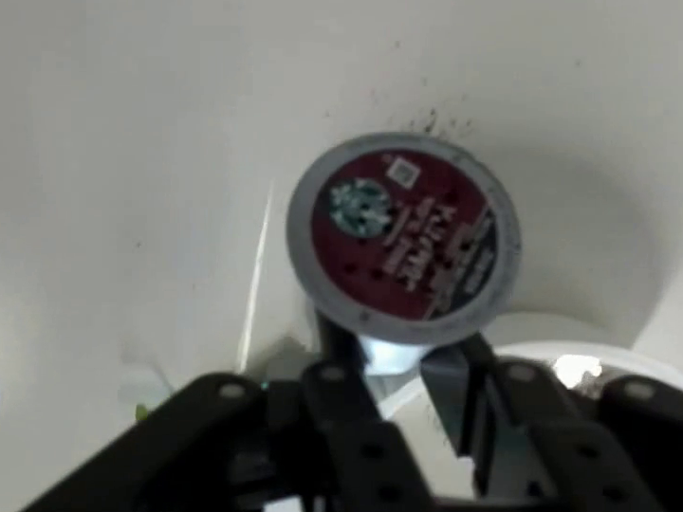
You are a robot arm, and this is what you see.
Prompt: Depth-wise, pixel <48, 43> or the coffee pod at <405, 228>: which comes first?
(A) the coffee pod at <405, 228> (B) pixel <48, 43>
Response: A

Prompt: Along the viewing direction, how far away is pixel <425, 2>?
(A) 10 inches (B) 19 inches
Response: A

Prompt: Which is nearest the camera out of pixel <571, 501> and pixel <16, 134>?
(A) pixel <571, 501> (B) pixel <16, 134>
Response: A

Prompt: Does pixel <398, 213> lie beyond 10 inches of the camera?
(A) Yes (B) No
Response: B

